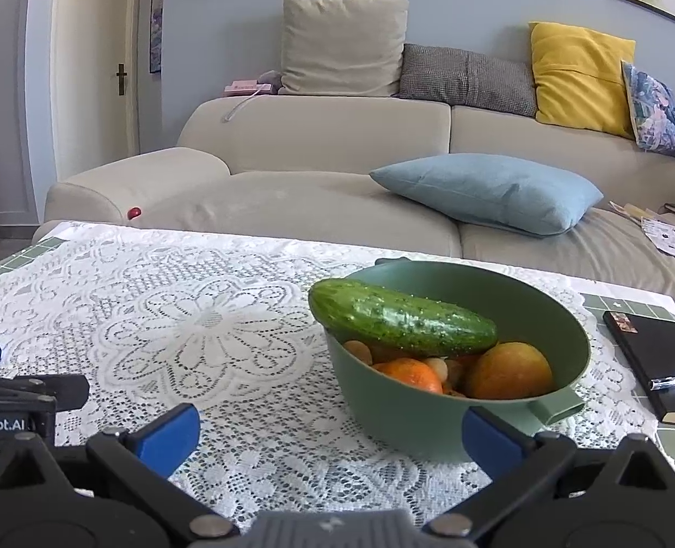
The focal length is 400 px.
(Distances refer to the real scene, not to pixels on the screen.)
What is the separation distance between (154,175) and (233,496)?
105.4 cm

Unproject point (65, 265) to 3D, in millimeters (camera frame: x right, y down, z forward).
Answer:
(-441, -23, 558)

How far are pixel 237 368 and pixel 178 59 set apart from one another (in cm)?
170.0

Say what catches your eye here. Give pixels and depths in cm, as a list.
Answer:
- green bowl [409,407]: 20.9 cm
- cucumber [404,320]: 25.2 cm

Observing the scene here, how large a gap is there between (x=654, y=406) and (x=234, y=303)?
459mm

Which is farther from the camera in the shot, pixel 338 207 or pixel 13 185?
pixel 13 185

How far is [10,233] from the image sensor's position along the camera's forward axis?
204.0cm

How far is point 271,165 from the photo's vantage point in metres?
1.376

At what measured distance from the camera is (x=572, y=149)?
1.168 metres

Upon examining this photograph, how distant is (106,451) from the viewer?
7.1cm

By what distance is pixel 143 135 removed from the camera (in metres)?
2.805

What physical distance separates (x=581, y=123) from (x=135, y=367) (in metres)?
1.458

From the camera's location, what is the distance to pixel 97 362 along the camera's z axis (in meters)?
0.338

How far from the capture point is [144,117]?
2742 mm

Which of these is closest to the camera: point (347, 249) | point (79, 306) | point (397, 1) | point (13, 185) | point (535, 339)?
point (535, 339)

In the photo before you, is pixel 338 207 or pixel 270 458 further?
pixel 338 207

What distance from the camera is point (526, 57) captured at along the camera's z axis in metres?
1.260

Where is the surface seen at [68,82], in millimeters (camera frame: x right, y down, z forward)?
(-1731, -1299, 2026)
